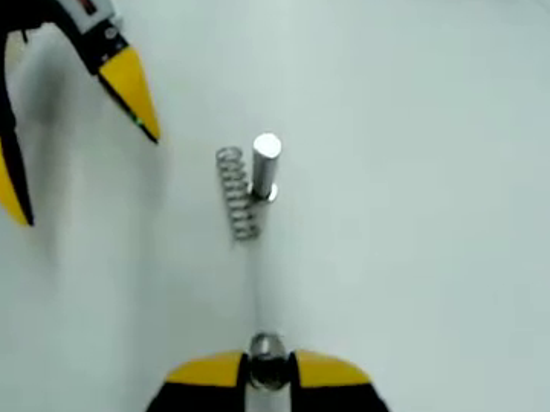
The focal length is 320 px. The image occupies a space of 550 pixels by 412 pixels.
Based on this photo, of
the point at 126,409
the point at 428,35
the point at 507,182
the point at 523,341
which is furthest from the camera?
the point at 428,35

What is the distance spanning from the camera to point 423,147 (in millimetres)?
205

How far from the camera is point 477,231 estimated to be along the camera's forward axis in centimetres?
19.0

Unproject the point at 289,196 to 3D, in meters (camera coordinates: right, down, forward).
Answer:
(0.008, -0.006, 0.186)

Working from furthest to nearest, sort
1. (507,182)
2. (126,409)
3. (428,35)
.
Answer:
(428,35) → (507,182) → (126,409)

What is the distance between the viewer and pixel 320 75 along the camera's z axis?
215 mm

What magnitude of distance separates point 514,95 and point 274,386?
0.317 metres

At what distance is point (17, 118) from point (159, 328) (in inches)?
7.83

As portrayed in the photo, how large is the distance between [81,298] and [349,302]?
15.4 centimetres

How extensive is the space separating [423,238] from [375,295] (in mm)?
48

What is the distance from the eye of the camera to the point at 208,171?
0.614ft

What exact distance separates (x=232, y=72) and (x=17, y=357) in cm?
24.5

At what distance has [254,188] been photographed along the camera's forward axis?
173mm

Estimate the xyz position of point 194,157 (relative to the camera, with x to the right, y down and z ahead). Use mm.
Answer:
(-48, -29, 189)

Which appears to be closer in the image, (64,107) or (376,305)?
(376,305)

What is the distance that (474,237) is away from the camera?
188mm

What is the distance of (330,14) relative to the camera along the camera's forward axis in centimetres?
23.8

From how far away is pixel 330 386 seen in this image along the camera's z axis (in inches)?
3.07

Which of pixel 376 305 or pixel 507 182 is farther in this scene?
pixel 507 182

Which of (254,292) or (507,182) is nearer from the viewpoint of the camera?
(254,292)

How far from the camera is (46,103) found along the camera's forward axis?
19.4 centimetres

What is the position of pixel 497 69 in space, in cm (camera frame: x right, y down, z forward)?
(22.2, -13.5, 24.3)

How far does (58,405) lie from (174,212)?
0.146 meters
